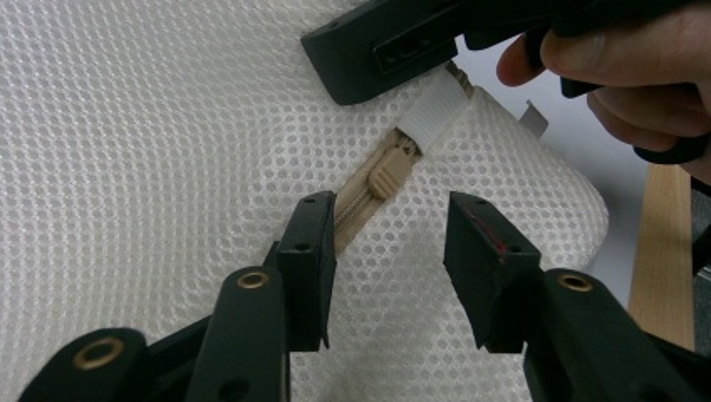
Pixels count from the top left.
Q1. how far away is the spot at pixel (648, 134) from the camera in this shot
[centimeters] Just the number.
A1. 13.7

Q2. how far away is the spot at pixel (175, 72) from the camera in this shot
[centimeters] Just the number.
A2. 13.5

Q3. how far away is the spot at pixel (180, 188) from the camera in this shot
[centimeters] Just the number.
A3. 13.6

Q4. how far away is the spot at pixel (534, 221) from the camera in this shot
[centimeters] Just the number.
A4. 13.6

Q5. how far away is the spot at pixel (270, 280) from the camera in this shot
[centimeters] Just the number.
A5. 7.1

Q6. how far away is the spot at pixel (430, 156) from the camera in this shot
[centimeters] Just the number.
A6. 14.2

